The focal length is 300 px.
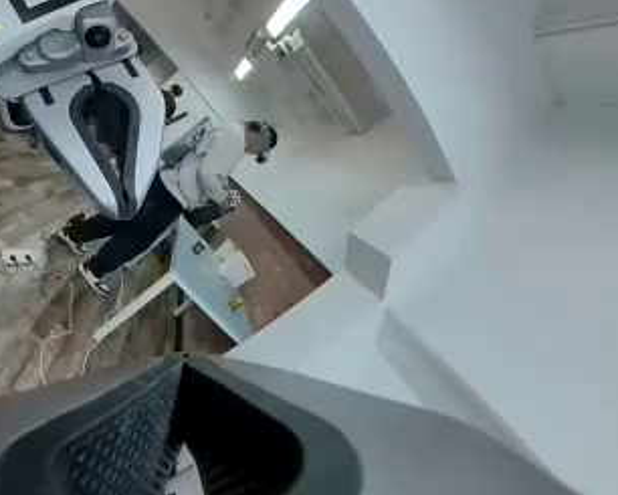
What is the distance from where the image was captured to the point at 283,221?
110.23 inches

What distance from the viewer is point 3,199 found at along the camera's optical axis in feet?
4.198

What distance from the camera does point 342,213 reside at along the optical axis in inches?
93.11

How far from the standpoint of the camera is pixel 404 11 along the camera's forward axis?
3.818ft

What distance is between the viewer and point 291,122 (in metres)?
5.403

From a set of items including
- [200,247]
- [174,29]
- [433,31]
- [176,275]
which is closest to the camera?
[433,31]

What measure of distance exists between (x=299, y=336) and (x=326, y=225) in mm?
1022

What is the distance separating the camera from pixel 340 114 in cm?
322.1

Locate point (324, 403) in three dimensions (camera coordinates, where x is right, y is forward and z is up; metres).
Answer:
(0.006, 0.084, -0.042)

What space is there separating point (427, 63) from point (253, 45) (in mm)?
3036

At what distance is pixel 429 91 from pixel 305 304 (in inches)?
46.77

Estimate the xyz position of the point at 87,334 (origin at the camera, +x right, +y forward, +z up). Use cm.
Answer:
(-125.1, 146.0, -56.3)

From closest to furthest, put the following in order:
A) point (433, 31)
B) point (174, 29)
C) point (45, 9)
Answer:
point (45, 9), point (433, 31), point (174, 29)

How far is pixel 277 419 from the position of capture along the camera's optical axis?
0.076m

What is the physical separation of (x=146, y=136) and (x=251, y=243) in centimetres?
297.7

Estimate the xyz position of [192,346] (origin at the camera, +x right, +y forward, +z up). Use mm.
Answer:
(-897, 2344, -835)

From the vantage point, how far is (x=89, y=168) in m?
0.145

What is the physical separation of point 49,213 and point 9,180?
15.96 inches

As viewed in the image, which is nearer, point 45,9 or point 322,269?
point 45,9

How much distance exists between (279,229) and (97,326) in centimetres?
189.0

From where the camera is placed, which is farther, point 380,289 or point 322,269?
point 322,269

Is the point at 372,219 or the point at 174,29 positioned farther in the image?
the point at 174,29

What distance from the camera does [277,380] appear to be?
0.093 metres
